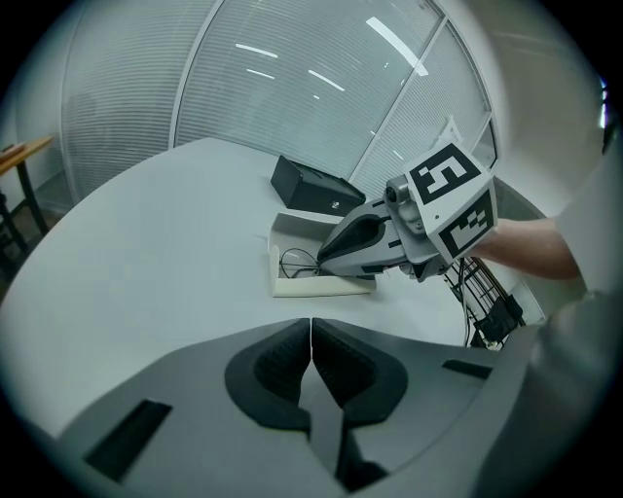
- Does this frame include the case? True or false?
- true
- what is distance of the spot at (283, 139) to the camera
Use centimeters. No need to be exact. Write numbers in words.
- seventy centimetres
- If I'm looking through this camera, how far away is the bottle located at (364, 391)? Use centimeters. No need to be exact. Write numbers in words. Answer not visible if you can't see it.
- not visible
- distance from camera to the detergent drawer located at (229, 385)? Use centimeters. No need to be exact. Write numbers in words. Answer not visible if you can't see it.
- not visible
